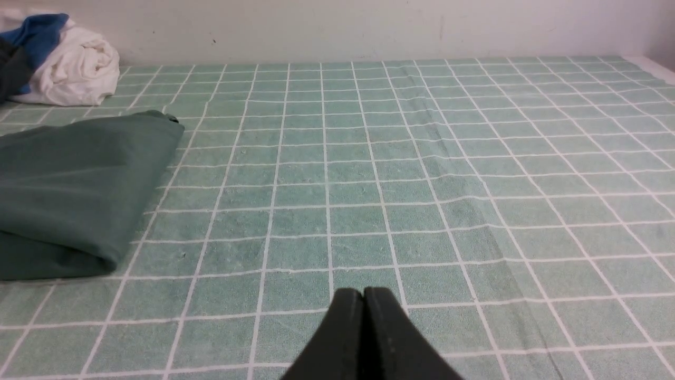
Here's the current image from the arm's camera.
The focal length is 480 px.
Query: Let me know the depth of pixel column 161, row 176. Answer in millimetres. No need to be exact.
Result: Close to 439 mm.
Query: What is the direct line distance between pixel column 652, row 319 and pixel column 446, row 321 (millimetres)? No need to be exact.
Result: I'd say 130 mm.
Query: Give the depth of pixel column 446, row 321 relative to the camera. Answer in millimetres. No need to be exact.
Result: About 303 mm.
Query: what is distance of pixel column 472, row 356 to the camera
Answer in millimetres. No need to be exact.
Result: Looks like 281 mm.
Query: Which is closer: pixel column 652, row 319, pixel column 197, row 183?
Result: Pixel column 652, row 319 is closest.
